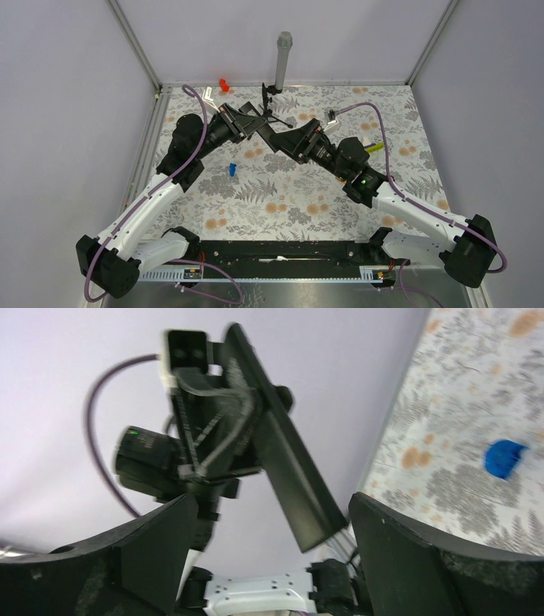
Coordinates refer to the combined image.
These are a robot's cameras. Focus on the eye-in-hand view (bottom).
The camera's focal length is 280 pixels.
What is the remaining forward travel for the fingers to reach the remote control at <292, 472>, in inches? 0.2 in
